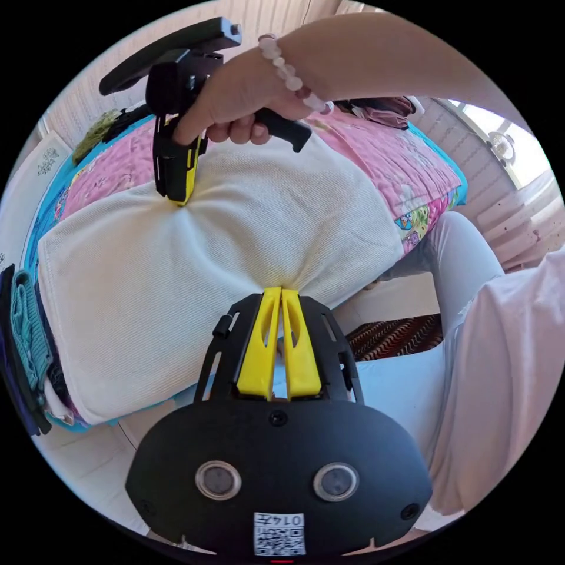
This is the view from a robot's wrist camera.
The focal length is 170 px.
Is the separation between the point at x=380, y=174 and the camera under 0.6 metres?
Answer:
yes
how far away is the point at x=401, y=223 from the camera in this shot
Use m. Leave out the unit.
Answer:
0.271
Could you estimate how far the point at x=249, y=375 is from the camera? Use m. Leave out the unit.
Answer:
0.064
